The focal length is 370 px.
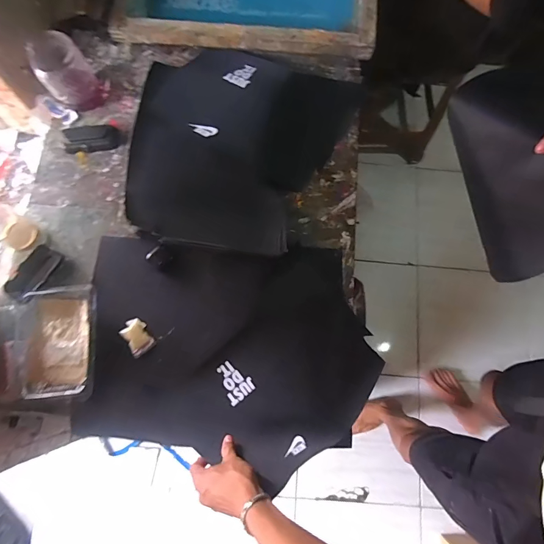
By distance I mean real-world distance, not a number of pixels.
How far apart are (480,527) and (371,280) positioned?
85.9 cm

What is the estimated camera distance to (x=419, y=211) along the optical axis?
1320 mm

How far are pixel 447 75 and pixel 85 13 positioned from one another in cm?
90.3

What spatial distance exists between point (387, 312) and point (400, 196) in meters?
0.421

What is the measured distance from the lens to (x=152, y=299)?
26.71 inches

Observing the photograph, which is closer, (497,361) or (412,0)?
(412,0)

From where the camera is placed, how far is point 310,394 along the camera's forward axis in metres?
0.653

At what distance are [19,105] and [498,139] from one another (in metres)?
0.903

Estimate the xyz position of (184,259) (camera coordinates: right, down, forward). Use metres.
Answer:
(-0.163, -0.023, 0.692)

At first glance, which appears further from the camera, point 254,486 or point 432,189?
point 432,189

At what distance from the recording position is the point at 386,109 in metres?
1.461

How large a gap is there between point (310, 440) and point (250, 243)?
0.356m

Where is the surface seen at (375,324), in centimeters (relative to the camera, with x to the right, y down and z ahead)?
(35.9, 18.1, 129.6)

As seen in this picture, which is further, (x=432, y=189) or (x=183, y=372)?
(x=432, y=189)

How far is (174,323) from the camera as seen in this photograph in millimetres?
677

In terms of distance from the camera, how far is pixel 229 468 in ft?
1.633

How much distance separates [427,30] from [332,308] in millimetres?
701

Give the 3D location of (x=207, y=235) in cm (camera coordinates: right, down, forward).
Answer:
(-12.0, -6.7, 69.0)

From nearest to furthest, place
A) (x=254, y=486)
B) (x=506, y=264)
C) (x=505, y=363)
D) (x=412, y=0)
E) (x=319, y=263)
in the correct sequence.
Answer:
1. (x=254, y=486)
2. (x=506, y=264)
3. (x=319, y=263)
4. (x=412, y=0)
5. (x=505, y=363)

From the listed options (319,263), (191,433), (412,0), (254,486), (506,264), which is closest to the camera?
(254,486)

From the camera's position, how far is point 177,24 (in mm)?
741

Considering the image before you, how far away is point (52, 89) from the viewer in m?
0.694

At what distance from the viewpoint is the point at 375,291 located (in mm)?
1310
